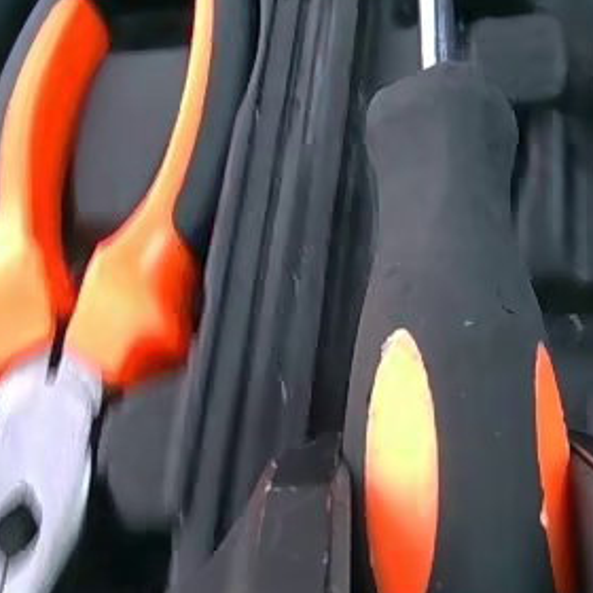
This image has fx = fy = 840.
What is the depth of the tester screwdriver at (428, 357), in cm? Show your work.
Real size ≈ 2.0 cm
Edge pixels: (355, 361), (547, 352)
Size in the image = √((547 − 355)² + (361 − 352)²) = 192 px
Depth = focal length × real size ÷ size in the image = 840 × 2.0 ÷ 192 = 8.8 cm
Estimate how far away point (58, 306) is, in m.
0.143
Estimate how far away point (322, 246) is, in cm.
13.4
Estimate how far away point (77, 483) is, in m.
0.131
